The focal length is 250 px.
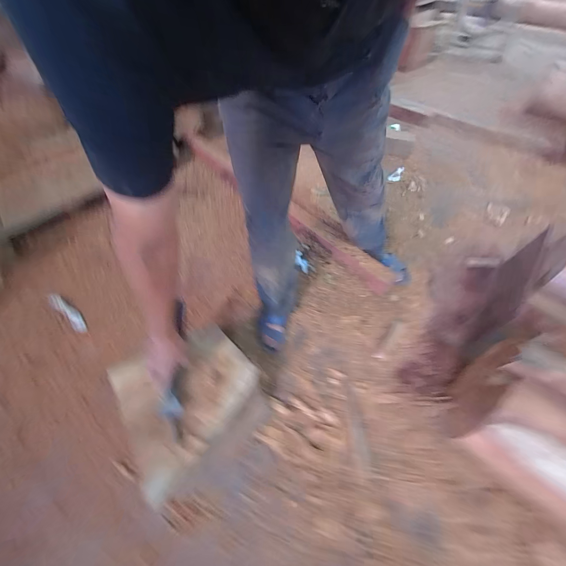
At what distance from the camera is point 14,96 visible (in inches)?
41.98

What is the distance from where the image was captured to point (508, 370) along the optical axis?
1.745 ft

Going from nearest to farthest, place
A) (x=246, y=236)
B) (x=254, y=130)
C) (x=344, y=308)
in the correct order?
1. (x=254, y=130)
2. (x=344, y=308)
3. (x=246, y=236)

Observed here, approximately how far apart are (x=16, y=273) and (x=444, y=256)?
1.816 metres

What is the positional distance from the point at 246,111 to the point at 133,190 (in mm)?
323

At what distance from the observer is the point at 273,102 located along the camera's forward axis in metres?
0.487

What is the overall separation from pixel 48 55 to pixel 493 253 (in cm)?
151.4

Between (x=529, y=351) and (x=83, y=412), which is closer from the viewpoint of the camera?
(x=529, y=351)

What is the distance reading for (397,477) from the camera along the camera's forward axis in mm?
671

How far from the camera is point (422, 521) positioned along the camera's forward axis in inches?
24.53

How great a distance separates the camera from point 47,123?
44.67 inches

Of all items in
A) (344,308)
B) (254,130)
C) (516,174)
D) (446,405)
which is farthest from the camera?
(516,174)

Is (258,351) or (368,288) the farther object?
(368,288)

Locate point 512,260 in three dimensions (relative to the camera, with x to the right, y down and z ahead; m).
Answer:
(0.936, -0.092, 1.028)

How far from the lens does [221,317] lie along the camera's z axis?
0.951m

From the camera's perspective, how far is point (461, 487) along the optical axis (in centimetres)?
69.4

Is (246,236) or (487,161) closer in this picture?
(246,236)

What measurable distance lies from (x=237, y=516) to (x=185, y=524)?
12.8 cm

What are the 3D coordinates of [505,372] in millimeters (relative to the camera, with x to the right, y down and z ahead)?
(473, 190, 535)

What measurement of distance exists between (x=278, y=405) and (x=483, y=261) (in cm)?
104.4

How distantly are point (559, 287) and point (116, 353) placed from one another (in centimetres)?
140.5

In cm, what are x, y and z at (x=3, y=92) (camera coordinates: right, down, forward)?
(-116.0, -79.2, 104.3)

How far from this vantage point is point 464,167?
5.162 ft
